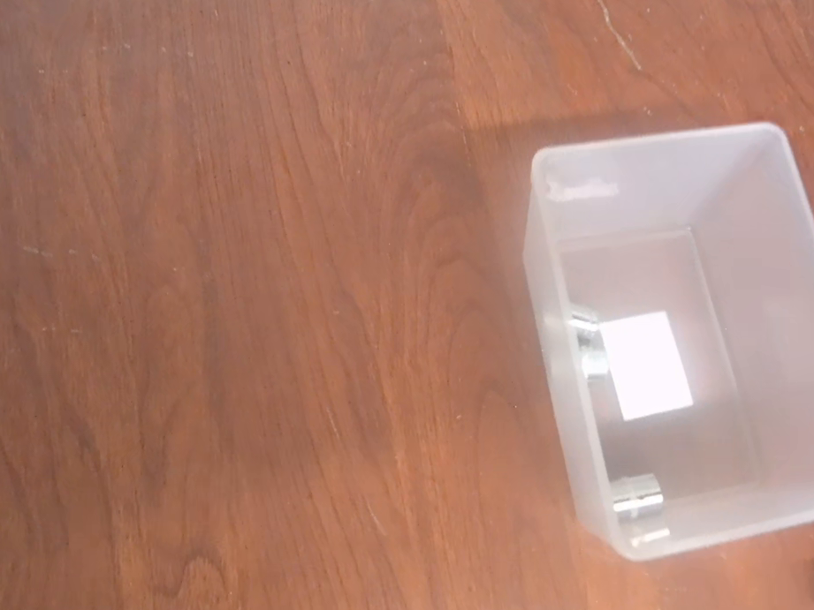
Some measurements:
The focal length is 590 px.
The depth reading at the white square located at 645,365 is 0.29 m.
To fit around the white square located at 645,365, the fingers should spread 0.04 m.
